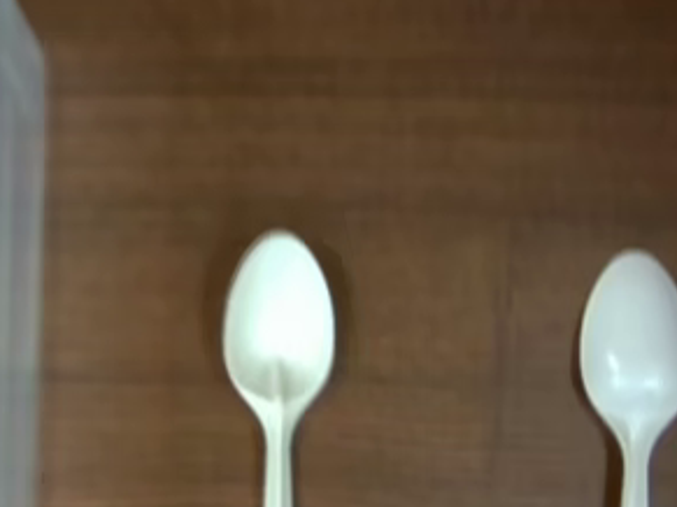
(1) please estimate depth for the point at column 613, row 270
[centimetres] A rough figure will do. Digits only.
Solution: 29
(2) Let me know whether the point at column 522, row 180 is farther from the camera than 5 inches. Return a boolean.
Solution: True
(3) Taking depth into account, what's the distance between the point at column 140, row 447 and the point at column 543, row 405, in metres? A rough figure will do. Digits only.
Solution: 0.14
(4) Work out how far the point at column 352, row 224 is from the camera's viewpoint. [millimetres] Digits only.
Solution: 271
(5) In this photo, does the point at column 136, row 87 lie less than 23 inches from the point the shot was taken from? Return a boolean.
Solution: True
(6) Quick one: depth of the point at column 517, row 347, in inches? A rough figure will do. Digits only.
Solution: 11
